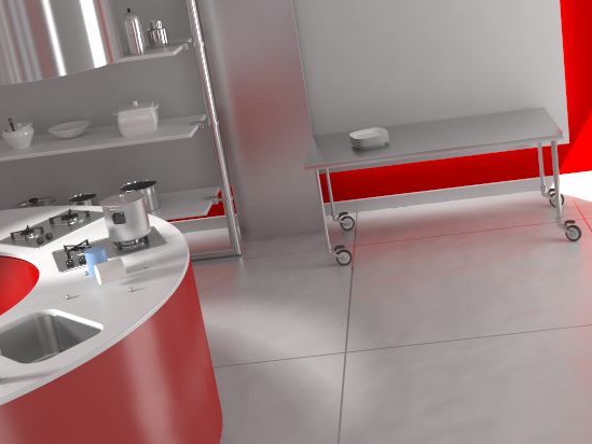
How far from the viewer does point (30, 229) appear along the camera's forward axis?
14.9 ft

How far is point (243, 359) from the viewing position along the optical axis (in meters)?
4.97

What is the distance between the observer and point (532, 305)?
197 inches

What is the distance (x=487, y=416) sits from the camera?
406 cm

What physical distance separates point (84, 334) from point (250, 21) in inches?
125

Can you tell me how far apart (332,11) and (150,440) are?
3.51 meters

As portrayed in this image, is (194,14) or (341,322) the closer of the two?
(341,322)

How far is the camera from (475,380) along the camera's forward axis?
4.36 meters

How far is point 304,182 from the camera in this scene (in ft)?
21.3

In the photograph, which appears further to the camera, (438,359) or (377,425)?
(438,359)

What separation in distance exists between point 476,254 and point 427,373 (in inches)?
57.4

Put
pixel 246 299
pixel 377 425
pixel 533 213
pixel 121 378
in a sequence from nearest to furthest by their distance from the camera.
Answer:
pixel 121 378, pixel 377 425, pixel 246 299, pixel 533 213

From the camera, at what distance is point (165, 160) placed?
260 inches

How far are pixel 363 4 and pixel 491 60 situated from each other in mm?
909

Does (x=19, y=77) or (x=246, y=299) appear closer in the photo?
(x=19, y=77)

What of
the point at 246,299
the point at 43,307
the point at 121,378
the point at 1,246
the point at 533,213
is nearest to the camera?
the point at 121,378

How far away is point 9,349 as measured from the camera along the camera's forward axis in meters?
3.58

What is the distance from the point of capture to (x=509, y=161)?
21.9 feet

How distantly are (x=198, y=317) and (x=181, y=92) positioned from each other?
2772 mm

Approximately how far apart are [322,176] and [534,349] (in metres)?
2.67

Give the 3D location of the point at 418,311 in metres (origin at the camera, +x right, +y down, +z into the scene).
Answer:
(0.67, 0.49, 5.15)

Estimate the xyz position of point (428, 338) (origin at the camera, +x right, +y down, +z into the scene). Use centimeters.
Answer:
(67, 59, 484)

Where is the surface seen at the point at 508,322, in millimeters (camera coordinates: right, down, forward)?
(1090, 518, 4852)
